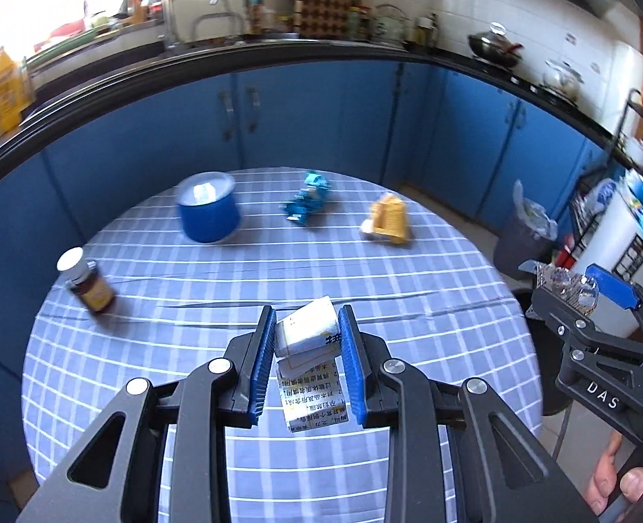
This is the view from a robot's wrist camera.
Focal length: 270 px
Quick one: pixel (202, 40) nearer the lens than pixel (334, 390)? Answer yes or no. no
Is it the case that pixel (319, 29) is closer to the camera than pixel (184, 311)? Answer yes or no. no
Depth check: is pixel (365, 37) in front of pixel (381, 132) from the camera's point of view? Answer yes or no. no
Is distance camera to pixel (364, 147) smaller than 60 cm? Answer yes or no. no
